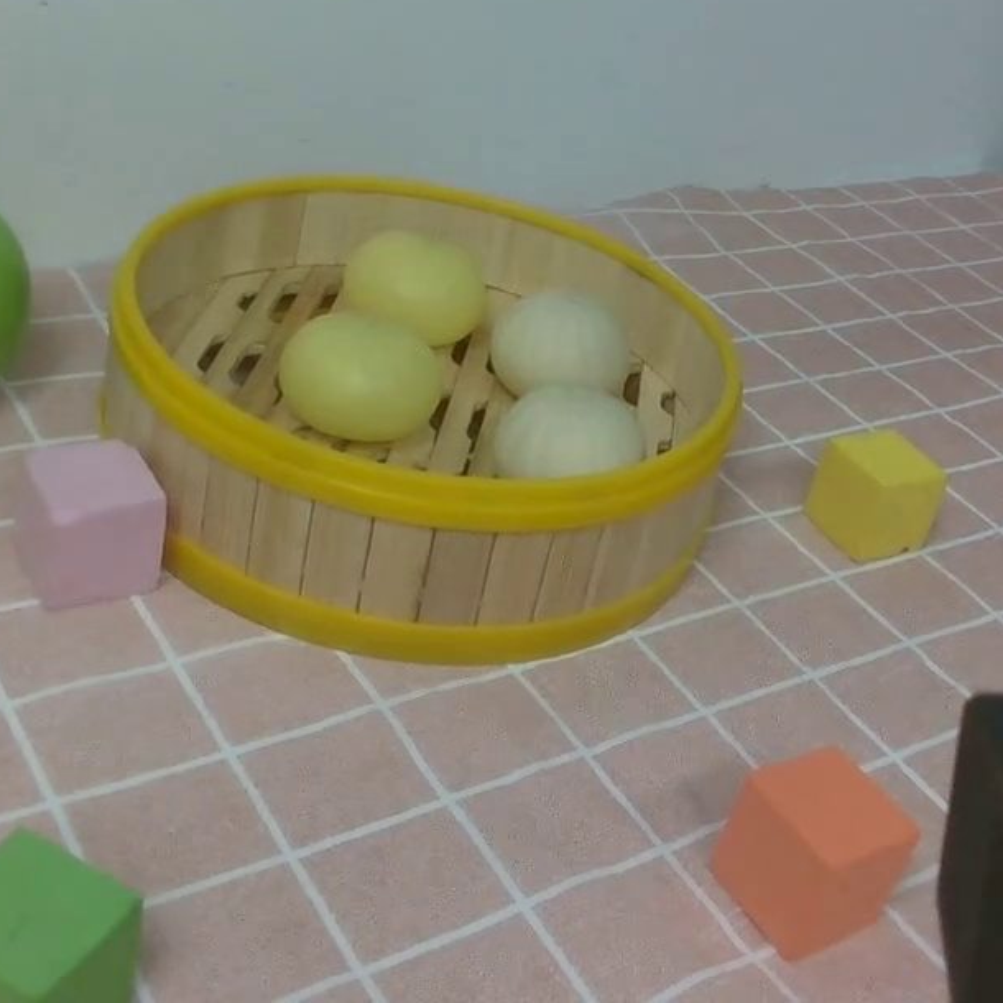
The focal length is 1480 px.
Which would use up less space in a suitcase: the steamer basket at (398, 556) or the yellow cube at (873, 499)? the yellow cube
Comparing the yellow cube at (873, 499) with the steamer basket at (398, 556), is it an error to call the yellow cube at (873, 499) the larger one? yes
